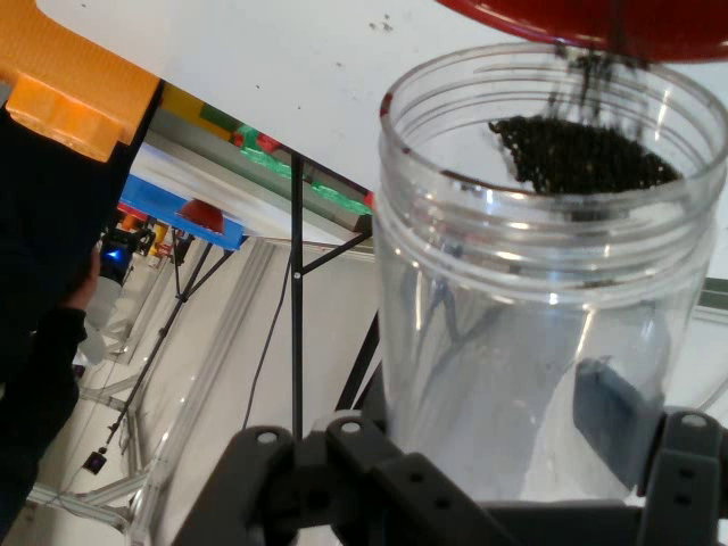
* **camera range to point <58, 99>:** 81.1 cm.
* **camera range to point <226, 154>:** 131.1 cm.
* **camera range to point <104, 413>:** 480.2 cm.
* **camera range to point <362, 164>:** 73.0 cm.
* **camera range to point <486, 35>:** 35.2 cm.
